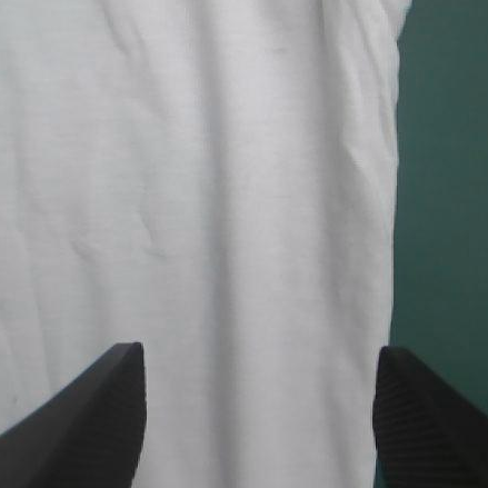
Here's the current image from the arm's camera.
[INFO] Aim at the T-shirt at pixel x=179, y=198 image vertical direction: up
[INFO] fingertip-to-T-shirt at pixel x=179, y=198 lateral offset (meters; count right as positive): -0.030
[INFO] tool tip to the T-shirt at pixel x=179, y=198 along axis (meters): 0.100
